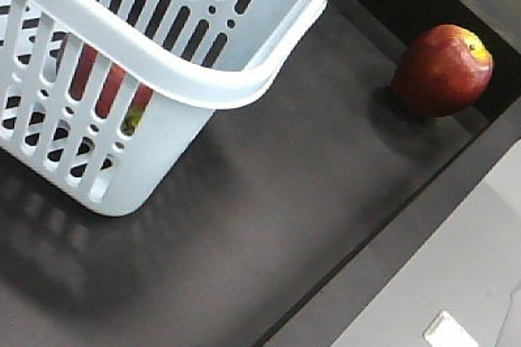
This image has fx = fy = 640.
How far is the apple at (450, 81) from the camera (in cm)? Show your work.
Physical size ~ 7.5 cm
Opposite edges: (412, 43), (472, 103)
Size in pixels = sqrt((472 - 412)**2 + (103 - 43)**2) = 85 px
Distance from the camera = focal length * physical size / size in pixels = 640 * 7.5 / 85 = 56.5 cm
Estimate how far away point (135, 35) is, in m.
0.279
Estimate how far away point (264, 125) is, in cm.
52.4
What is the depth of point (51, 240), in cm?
38.4
